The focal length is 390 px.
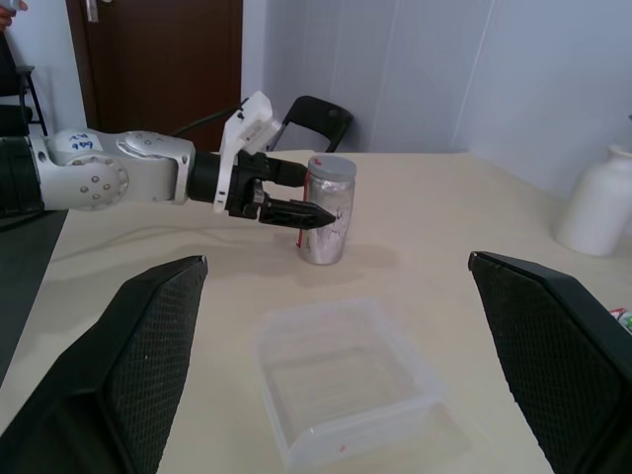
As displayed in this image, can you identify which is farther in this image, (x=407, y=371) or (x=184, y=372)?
(x=407, y=371)

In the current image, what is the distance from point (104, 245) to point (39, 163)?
149mm

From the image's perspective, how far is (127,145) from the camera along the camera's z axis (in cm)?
31.1

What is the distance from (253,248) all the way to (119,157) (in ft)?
0.580

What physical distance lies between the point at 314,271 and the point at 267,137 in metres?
0.147

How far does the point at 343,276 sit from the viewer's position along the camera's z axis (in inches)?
16.15

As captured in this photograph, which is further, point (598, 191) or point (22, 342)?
point (598, 191)

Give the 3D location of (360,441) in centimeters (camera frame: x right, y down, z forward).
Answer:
(3.2, 13.1, 24.4)

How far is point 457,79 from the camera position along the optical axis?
869 mm

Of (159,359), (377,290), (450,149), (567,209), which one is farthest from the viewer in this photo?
(450,149)

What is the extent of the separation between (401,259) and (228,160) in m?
0.230

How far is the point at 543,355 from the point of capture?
7.2 centimetres

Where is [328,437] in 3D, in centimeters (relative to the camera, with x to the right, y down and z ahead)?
(1.1, 12.2, 23.3)

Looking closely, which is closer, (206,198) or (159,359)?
(159,359)

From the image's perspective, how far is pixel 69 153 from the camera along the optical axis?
0.951 ft

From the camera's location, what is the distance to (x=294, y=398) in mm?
275

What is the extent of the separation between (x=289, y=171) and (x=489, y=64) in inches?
24.76

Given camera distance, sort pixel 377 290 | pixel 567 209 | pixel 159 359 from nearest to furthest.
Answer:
pixel 159 359
pixel 377 290
pixel 567 209

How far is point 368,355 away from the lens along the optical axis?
31.8 cm

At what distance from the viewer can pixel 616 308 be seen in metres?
0.421

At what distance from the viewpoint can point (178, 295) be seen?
81 millimetres

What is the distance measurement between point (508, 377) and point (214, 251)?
37.2 cm

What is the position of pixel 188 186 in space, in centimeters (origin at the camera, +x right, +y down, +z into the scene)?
(-10.9, -4.4, 34.4)
